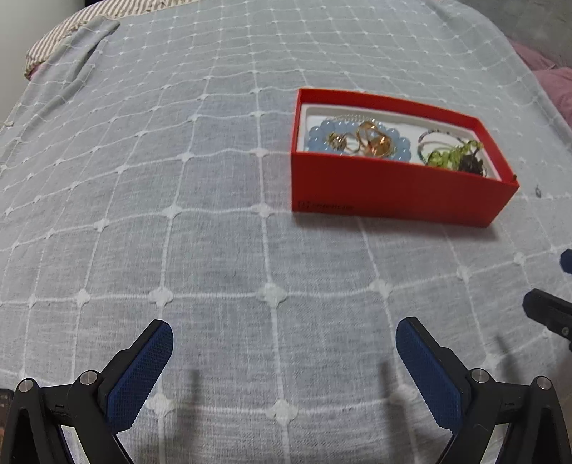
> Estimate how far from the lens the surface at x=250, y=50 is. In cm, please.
44.2 cm or so.
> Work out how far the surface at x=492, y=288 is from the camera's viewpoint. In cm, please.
About 16.0 cm.
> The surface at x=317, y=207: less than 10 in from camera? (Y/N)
Y
